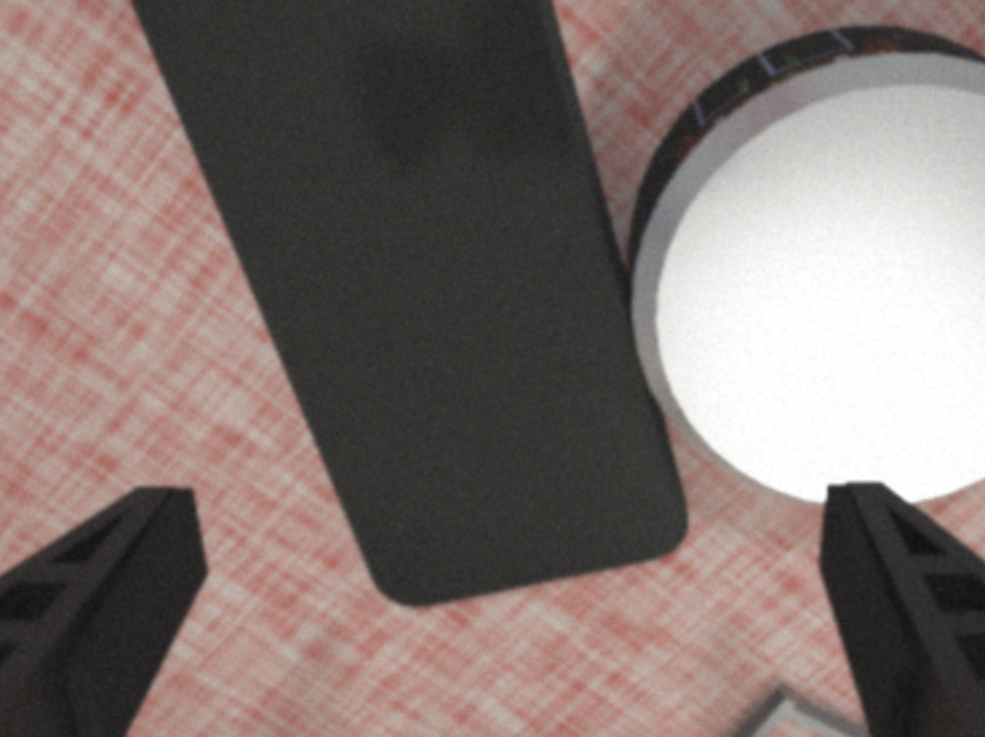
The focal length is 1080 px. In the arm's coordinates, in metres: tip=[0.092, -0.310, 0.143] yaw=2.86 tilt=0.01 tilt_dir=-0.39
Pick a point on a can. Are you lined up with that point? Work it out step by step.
Can: pixel (874, 265)
Where the gripper would land: (544, 270)
Error right in the picture ~ 0.056 m
Error up in the picture ~ 0.012 m
Picture right, in the arm's axes = (cos(yaw), sin(yaw)) = (cos(2.86), sin(2.86)) = (-0.961, 0.278)
Picture up, in the arm's axes = (-sin(yaw), cos(yaw)) = (-0.278, -0.961)
Move = error right * picture right + error up * picture up = 0.056 * (-0.961, 0.278) + 0.012 * (-0.278, -0.961) = (-0.057, 0.004) m
New position = tip + move = (0.092, -0.310) + (-0.057, 0.004) = (0.035, -0.306) m
Distance to move = sqrt((-0.057)**2 + 0.004**2) = 0.057 m
Lined up (within 0.02 m)? 0.057 >= 0.02, so no
